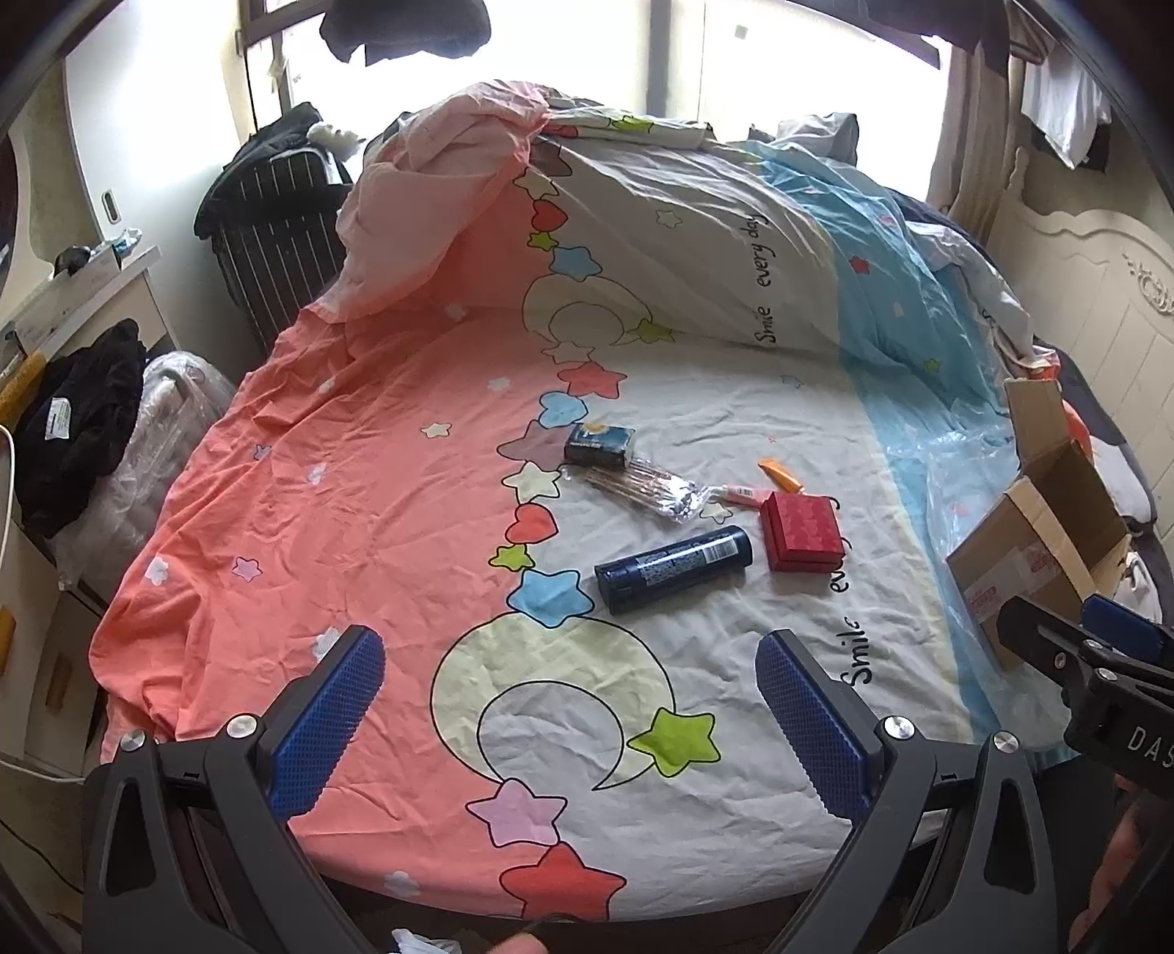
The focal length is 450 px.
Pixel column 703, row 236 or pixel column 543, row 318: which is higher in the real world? pixel column 703, row 236
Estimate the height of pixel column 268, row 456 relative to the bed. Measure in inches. 0.7 inches
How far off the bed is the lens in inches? 13.6 inches
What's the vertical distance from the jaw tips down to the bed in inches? 8.7 inches
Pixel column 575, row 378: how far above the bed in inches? 0.0 inches
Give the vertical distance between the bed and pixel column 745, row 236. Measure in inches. 6.4 inches
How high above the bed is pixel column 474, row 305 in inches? 1.4 inches
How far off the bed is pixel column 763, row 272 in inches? 4.8 inches
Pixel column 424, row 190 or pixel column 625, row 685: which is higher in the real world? pixel column 424, row 190
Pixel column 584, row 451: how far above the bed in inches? 0.7 inches
